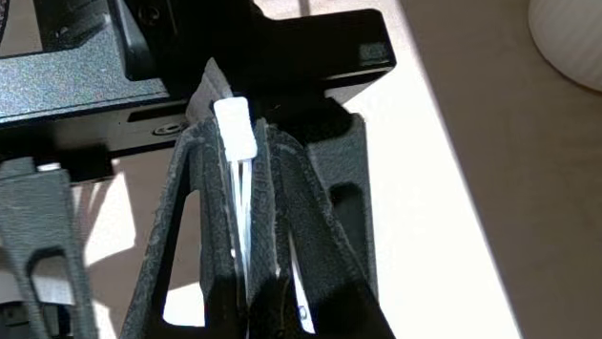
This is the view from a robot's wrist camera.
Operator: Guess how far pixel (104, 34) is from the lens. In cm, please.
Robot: Around 14.8 cm.
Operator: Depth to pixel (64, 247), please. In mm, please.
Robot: Around 149 mm.
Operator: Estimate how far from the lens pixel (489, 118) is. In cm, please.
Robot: Around 35.6 cm.
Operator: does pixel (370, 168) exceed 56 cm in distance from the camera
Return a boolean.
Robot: False
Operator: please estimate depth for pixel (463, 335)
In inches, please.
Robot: Around 12.2 in.
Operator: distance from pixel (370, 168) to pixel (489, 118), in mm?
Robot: Around 71 mm.
